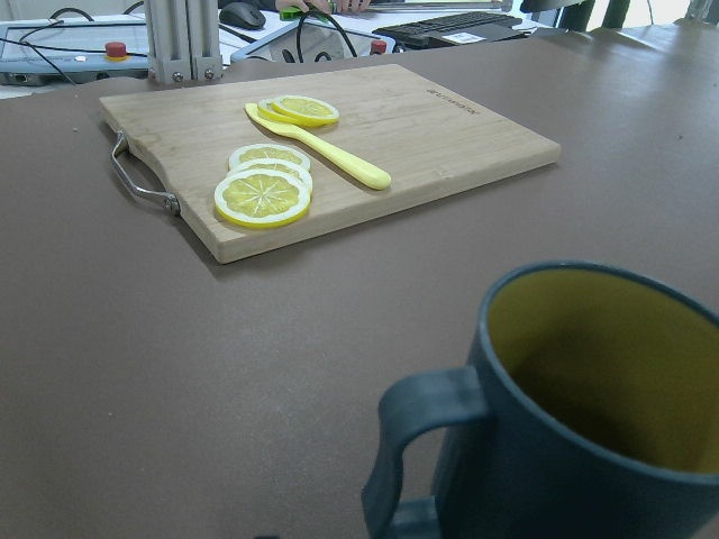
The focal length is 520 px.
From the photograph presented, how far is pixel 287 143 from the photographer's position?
0.407 meters

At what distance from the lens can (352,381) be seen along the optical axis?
0.249 m

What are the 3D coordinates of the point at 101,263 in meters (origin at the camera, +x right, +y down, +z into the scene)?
(-0.147, -0.005, 0.298)

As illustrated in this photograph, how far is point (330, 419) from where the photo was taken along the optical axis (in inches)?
9.09

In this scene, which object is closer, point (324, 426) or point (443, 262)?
point (324, 426)

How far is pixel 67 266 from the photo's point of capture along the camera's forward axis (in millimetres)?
292

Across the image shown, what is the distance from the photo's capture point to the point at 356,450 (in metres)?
0.219

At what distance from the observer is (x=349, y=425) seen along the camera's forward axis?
0.752 ft

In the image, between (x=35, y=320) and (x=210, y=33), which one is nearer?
(x=35, y=320)

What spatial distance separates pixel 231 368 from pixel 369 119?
29.0cm

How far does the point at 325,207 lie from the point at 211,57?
0.282m

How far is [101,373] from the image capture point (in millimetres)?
237

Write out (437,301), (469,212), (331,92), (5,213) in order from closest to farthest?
(437,301), (5,213), (469,212), (331,92)

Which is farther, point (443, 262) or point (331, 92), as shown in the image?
point (331, 92)

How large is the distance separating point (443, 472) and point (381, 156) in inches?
11.08

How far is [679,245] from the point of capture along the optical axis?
382mm

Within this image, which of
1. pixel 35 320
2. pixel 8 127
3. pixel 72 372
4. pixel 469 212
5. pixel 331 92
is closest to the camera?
pixel 72 372

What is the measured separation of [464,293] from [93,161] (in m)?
0.288

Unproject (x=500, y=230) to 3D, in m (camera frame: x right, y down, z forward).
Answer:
(0.100, -0.030, 0.371)

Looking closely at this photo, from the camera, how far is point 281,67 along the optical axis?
0.585m

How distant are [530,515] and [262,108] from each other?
37.7 cm

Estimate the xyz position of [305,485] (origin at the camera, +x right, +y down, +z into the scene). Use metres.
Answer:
(-0.022, 0.084, 0.205)

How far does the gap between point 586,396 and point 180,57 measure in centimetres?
47.8
